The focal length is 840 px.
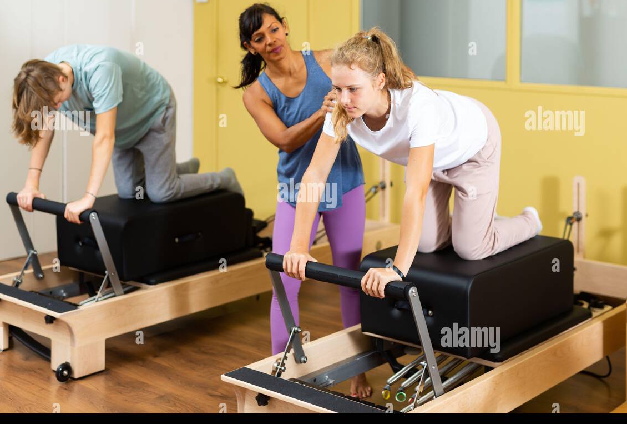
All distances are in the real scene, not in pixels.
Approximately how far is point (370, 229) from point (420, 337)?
2047mm

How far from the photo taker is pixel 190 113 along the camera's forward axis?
506cm

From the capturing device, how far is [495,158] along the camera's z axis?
247 centimetres

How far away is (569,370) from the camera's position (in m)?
2.51

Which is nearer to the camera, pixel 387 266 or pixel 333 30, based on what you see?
pixel 387 266

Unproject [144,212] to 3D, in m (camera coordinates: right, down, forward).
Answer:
(-0.62, 0.00, 3.09)

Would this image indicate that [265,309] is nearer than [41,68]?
No

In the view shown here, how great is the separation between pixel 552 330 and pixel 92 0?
122 inches

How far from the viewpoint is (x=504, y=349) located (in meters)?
2.32

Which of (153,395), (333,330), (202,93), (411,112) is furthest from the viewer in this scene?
(202,93)

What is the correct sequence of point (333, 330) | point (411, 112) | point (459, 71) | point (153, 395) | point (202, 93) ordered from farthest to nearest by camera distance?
1. point (202, 93)
2. point (459, 71)
3. point (333, 330)
4. point (153, 395)
5. point (411, 112)

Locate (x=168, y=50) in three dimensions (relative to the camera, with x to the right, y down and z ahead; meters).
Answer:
(-0.84, -0.94, 4.87)

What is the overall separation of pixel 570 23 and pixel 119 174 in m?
2.01

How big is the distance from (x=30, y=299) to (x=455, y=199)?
1.49m

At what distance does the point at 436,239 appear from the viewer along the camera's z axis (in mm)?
2541

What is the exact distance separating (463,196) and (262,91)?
697 millimetres

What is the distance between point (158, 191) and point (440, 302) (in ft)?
4.51

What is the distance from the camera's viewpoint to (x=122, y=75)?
3.07 metres

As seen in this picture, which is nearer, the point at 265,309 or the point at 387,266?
the point at 387,266

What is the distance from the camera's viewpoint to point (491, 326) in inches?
91.0

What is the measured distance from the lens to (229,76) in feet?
15.9

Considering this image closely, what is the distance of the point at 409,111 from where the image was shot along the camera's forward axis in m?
2.08

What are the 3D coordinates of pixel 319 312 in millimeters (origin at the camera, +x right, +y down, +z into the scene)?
(25, 422, 3540)
